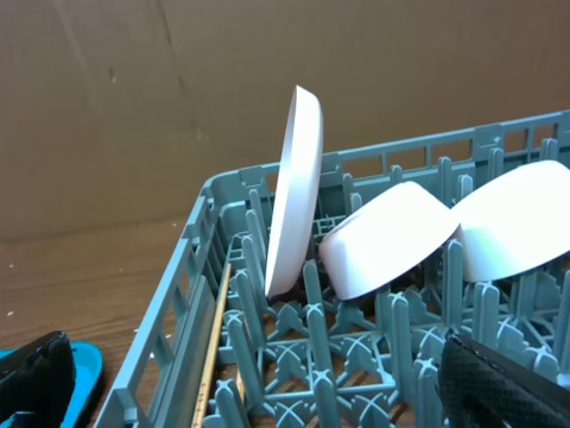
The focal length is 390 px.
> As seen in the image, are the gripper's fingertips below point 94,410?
no
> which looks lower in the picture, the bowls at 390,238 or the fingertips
the fingertips
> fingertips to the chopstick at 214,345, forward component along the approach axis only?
18.2 centimetres
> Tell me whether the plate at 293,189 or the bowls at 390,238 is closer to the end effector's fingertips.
the plate
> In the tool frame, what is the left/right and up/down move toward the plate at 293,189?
2.5 centimetres to the right, 2.2 centimetres down
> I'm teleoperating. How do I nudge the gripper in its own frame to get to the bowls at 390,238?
9.8 centimetres to the right, 6.3 centimetres down, 17.8 centimetres forward
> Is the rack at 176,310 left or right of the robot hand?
left
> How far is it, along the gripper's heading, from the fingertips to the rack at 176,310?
17.0 centimetres
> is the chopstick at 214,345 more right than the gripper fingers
no
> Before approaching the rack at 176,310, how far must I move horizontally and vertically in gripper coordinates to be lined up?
6.3 centimetres to the left, 12.4 centimetres down
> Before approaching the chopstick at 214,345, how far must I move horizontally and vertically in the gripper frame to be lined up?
3.7 centimetres to the left, 17.0 centimetres down
